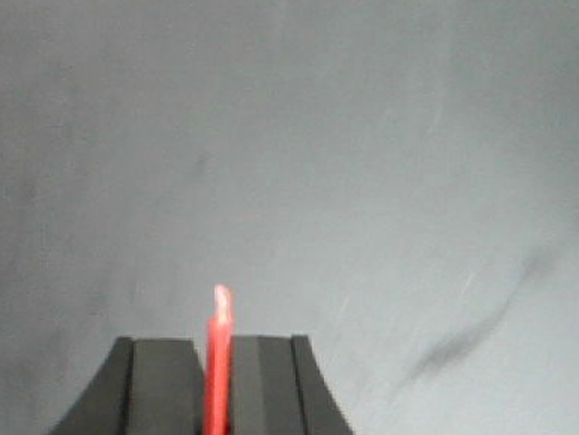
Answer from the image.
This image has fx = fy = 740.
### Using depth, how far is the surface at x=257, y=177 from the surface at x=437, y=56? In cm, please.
9.7

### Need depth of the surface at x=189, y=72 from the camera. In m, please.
0.271

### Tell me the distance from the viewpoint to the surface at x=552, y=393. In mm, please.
267

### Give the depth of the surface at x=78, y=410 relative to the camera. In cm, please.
9.2

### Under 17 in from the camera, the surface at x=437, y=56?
Yes

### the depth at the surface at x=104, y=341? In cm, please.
22.7

